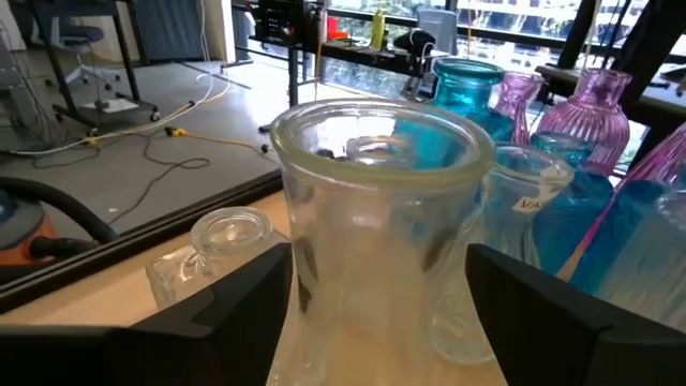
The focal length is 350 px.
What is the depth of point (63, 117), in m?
2.872
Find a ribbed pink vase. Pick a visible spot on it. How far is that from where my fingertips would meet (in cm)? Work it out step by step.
Where the fingertips would meet: at (378, 257), depth: about 11.0 cm
Ribbed pink vase: at (590, 117), depth: about 25.2 cm
Ahead = object depth - fingertip depth = 25.2 - 11.0 = 14.2 cm
Right of the fingertips: about 16.9 cm
Down from the fingertips: about -7.7 cm
Distance = sqrt(ahead^2 + right^2 + down^2) = sqrt(14.2^2 + 16.9^2 + (-7.7)^2) = 23.4 cm
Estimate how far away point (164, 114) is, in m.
3.166
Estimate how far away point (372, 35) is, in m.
2.280
